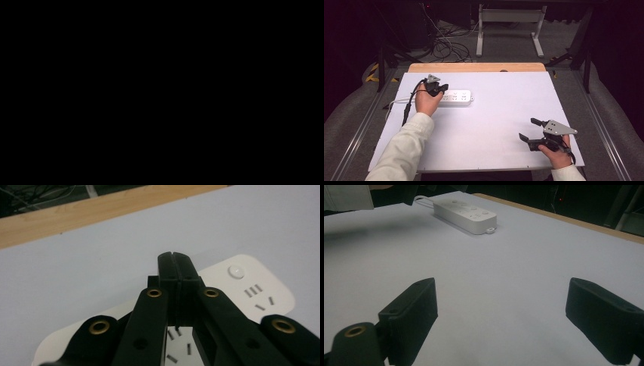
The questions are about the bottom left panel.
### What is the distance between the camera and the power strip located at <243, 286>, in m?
It's roughly 0.151 metres from the lens.

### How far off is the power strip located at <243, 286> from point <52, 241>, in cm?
Somewhere around 22.8 centimetres.

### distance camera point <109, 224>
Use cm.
Looks like 24.0 centimetres.

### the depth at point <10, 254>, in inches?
The depth is 7.9 inches.

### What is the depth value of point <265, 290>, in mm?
Roughly 151 millimetres.

